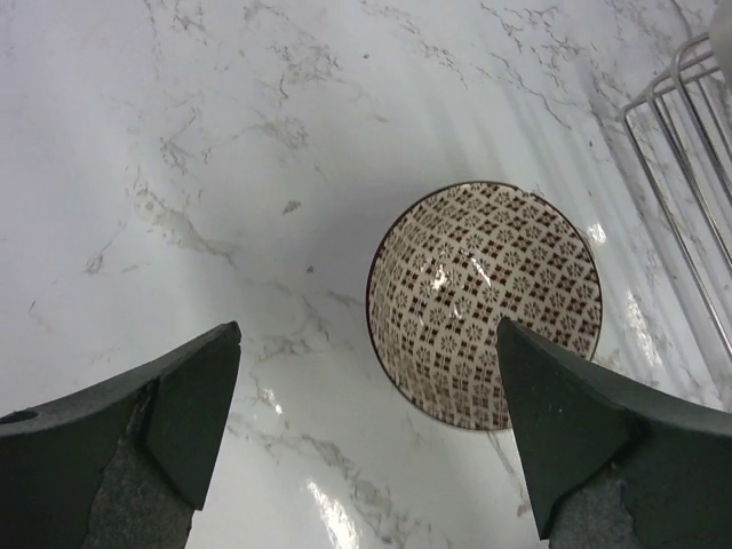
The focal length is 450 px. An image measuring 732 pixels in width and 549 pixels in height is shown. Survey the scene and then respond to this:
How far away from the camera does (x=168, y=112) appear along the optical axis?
253mm

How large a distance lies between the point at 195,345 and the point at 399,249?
123 millimetres

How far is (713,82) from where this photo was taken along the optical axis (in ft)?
1.000

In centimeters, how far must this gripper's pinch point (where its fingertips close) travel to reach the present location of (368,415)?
12.6

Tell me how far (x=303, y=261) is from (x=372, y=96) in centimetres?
10.8

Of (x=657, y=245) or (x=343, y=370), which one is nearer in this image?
(x=343, y=370)

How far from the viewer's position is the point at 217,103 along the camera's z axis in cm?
25.7

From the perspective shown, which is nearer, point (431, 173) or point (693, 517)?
point (693, 517)

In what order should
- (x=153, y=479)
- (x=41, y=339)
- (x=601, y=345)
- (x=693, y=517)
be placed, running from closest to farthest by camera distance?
(x=693, y=517)
(x=153, y=479)
(x=41, y=339)
(x=601, y=345)

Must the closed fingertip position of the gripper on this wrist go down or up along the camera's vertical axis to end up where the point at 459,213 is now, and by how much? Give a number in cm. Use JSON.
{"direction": "up", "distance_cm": 5.1}

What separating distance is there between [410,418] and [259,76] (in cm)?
21.9

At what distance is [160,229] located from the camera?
24.8 centimetres

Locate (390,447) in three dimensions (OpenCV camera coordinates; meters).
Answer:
(0.010, 0.100, 0.260)

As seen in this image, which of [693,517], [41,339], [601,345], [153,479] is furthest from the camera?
[601,345]

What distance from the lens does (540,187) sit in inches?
11.11

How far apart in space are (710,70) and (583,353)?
0.743ft

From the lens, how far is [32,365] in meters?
0.235

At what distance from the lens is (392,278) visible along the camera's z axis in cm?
22.8

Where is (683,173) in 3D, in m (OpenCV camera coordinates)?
(0.208, -0.069, 0.298)

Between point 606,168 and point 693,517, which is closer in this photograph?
point 693,517

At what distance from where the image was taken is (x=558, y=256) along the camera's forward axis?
22.9cm

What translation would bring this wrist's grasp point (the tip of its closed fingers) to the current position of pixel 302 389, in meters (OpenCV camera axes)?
(-0.038, 0.046, 0.105)

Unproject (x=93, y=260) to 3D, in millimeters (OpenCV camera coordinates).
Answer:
(-152, -9, 242)

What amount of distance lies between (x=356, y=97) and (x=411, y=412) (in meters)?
0.190

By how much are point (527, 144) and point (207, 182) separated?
0.196 meters

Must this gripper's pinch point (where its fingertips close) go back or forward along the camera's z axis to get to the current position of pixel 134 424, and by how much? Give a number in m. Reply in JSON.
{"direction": "back", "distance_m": 0.065}

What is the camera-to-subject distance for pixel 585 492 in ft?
0.290
